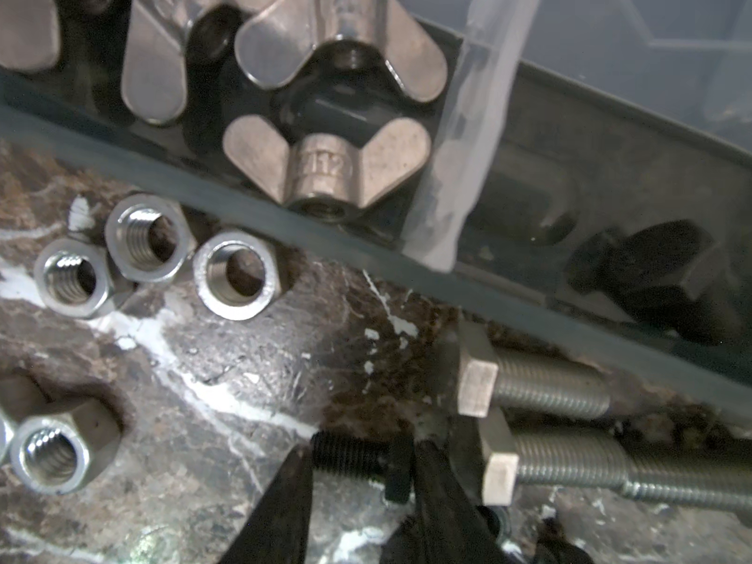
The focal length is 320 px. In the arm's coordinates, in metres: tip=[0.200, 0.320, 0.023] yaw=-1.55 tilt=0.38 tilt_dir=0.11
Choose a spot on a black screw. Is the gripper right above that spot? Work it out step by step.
Black screw: pixel (353, 456)
Spot straight below the gripper: (361, 451)
Error right in the picture ≈ -0.002 m
Error up in the picture ≈ -0.002 m
Picture right, in the arm's axes = (cos(yaw), sin(yaw)) = (cos(-1.55), sin(-1.55)) = (0.021, -1.000)
Picture up, in the arm's axes = (-sin(yaw), cos(yaw)) = (1.000, 0.021)
Move = error right × picture right + error up × picture up = -0.002 × (0.021, -1.000) + (-0.002) × (1.000, 0.021) = (-0.002, 0.002) m
Target = tip + move = (0.200, 0.320) + (-0.002, 0.002) = (0.198, 0.322) m
Length of the move = √((-0.002)² + 0.002²) = 0.003 m
Lined up (within 0.02 m)? 0.003 < 0.02, so yes
